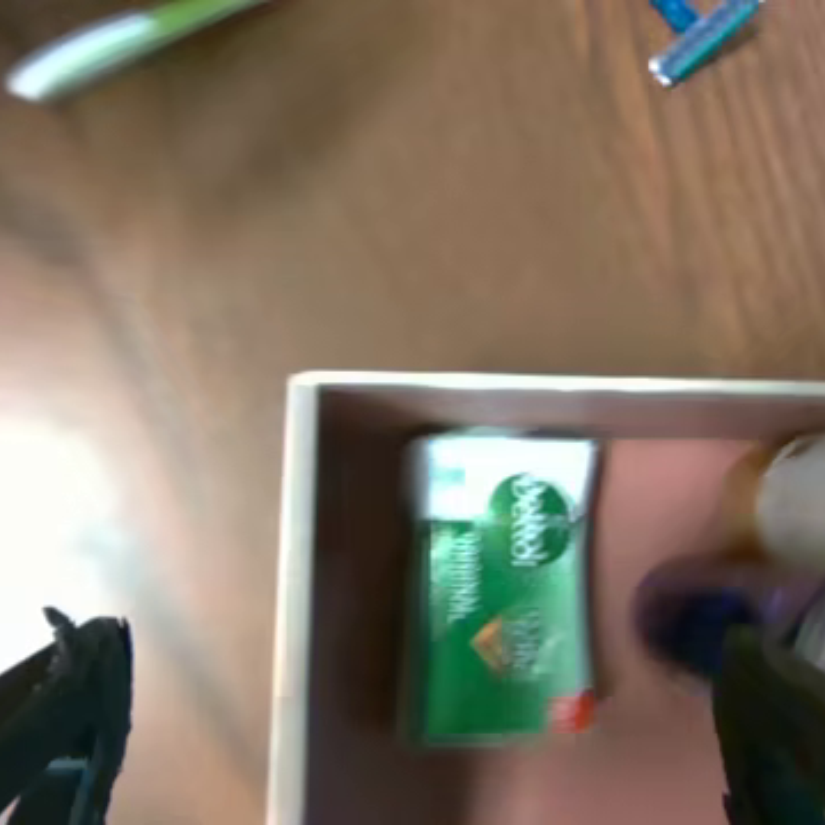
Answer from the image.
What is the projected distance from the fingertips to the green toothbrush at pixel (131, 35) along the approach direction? 20.6 centimetres
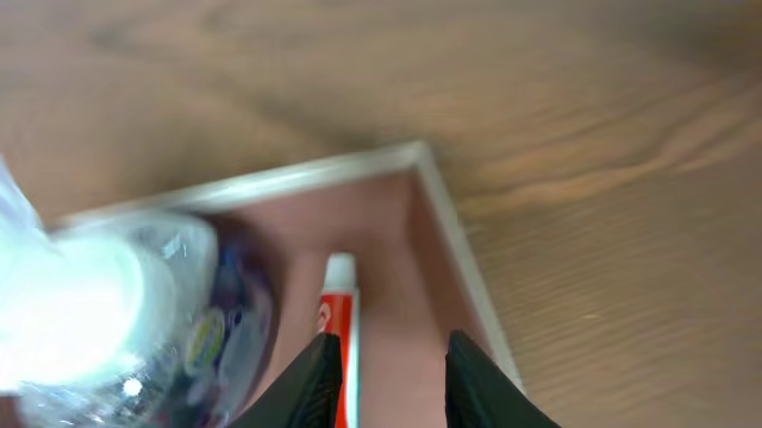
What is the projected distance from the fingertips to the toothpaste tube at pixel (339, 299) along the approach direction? 9.3 centimetres
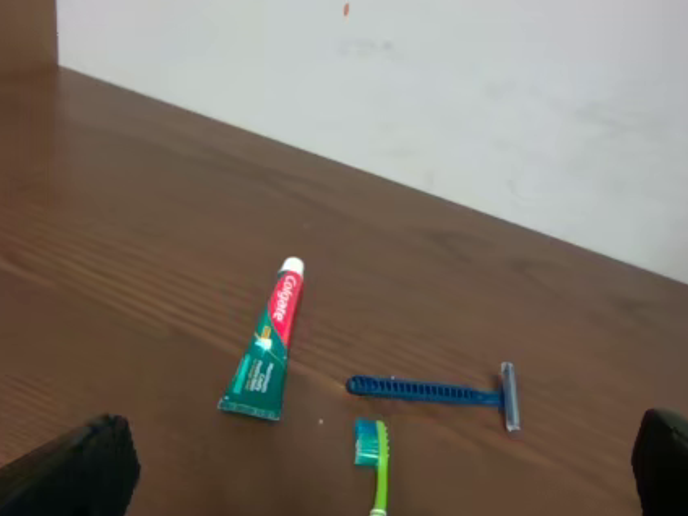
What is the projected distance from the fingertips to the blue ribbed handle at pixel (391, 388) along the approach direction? 19.3 centimetres
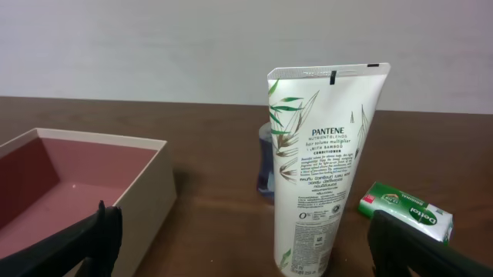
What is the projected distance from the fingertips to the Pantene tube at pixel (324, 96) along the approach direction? 7.6 centimetres
